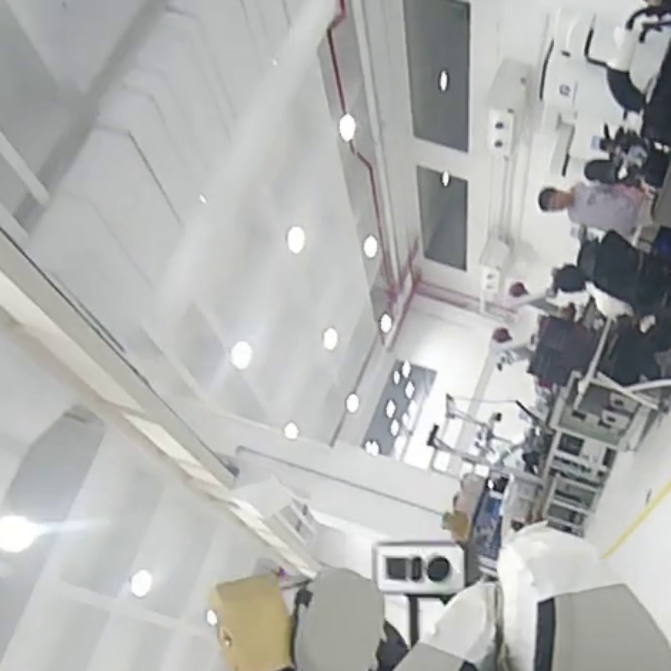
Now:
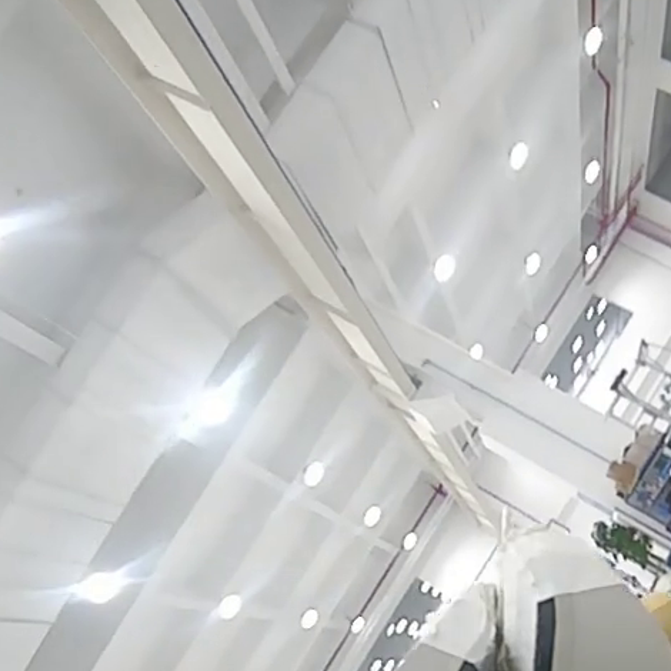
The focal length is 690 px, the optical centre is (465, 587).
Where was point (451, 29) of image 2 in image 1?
[205, 128]
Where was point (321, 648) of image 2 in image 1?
out of view
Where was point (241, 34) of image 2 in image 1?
out of view
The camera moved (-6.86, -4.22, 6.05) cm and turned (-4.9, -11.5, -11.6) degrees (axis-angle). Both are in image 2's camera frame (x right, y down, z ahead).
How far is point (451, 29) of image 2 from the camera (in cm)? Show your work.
Match in image 1: (205, 128)
Lens distortion: too large to triangulate
Depth by eye ≈ 380.8 cm
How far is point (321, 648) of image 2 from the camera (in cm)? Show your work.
Match in image 1: out of view, so can't triangulate
Depth by eye ≈ 700.5 cm
